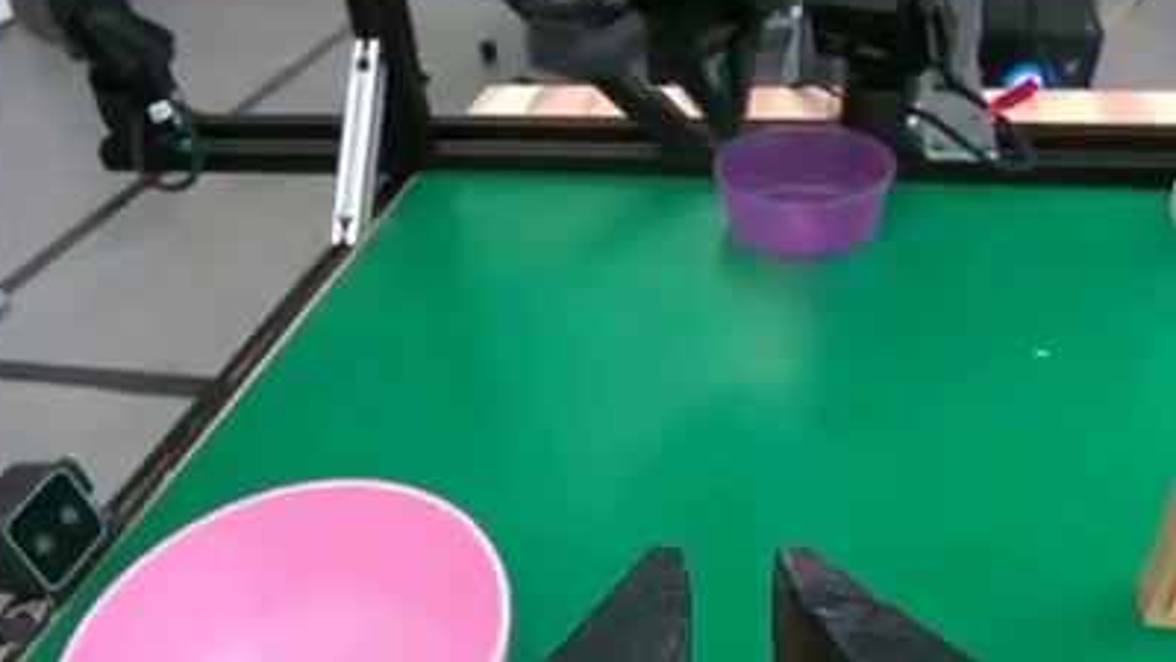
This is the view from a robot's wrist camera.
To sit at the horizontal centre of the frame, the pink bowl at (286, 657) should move right.
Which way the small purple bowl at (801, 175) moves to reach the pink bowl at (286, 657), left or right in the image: left.
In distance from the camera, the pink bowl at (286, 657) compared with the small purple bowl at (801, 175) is closer.
